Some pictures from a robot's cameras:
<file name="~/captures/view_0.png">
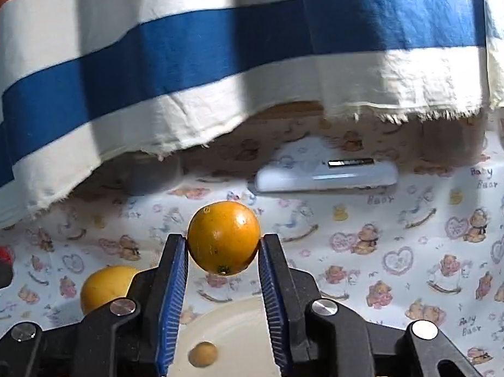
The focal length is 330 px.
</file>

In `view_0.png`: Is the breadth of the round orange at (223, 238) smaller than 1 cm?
no
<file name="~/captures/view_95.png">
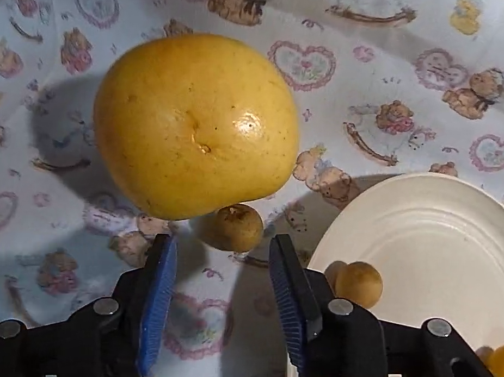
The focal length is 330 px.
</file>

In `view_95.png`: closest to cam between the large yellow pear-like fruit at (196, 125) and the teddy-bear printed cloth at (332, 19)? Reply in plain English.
The large yellow pear-like fruit is the nearer one.
